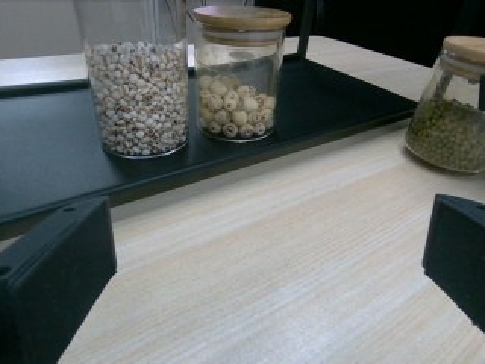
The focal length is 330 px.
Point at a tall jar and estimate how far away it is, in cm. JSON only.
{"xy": [132, 29], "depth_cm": 17.9}
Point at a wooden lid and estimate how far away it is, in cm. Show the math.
Location: (237, 18)
Edge pixels: (196, 18), (290, 18)
Size in the image = 290 − 196 = 94 px
True size ≈ 6.4 cm
Distance from the camera = focal length × true size / size in the image = 330 × 6.4 / 94 = 22.5 cm
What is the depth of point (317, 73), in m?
0.430
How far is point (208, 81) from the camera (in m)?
0.241
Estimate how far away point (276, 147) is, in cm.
24.4
